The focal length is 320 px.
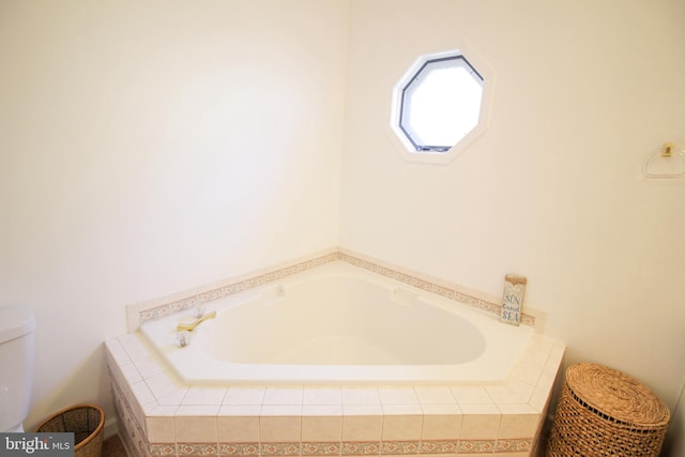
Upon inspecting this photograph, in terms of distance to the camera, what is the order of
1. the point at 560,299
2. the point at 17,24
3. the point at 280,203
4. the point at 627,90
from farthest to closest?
the point at 280,203 > the point at 560,299 > the point at 627,90 > the point at 17,24

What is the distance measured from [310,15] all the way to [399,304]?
1838mm

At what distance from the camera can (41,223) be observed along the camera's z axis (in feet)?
3.97

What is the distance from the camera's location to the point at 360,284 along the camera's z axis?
2.19 meters

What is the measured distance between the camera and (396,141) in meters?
1.97

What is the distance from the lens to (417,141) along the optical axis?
201cm

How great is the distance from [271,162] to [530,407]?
5.58ft

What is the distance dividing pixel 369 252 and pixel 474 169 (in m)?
0.91

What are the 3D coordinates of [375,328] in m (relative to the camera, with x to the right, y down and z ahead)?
(0.22, 0.68, 2.15)

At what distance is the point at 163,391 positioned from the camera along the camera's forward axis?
1169mm

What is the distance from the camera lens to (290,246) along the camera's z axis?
2.14 metres

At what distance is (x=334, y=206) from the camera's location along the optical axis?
2361 mm

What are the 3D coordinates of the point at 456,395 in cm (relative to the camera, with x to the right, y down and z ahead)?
(44, 64, 121)

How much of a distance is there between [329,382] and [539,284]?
115 cm

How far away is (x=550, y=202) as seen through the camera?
4.91 feet

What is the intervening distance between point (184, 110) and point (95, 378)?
1305 mm

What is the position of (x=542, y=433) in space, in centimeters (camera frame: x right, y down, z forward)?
(100, 103, 158)

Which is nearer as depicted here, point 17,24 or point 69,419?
point 17,24

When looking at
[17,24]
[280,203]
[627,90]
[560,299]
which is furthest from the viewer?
[280,203]

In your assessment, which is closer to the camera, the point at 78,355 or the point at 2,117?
the point at 2,117

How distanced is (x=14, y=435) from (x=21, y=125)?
3.62 feet

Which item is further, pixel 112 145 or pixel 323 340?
pixel 323 340

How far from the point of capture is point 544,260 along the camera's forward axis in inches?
61.4
